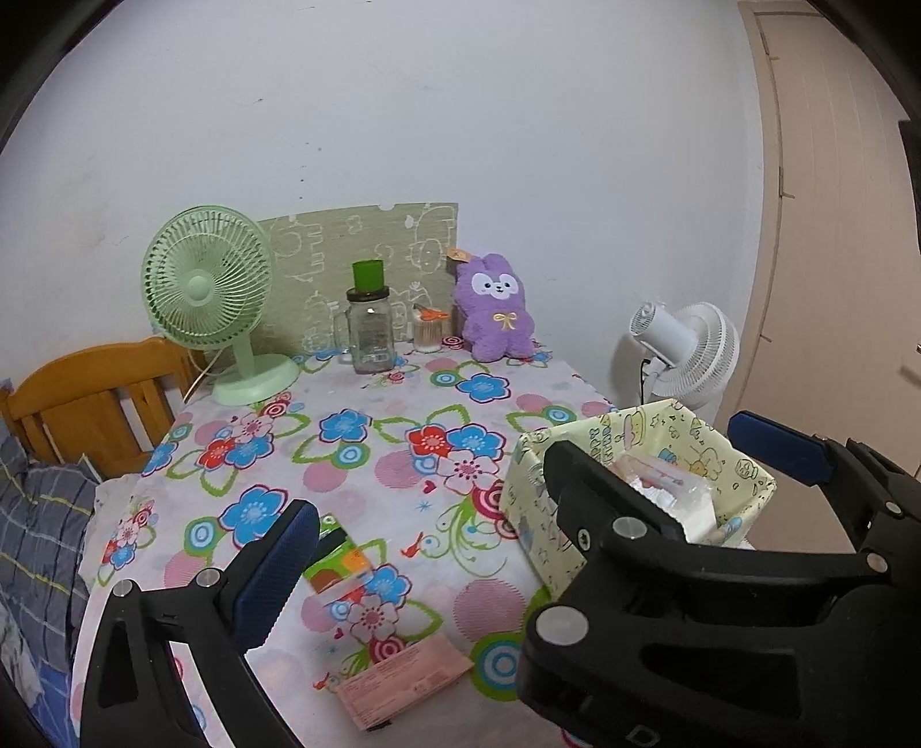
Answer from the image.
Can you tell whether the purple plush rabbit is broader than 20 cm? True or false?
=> false
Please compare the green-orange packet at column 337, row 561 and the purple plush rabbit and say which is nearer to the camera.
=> the green-orange packet
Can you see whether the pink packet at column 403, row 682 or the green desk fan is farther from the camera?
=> the green desk fan
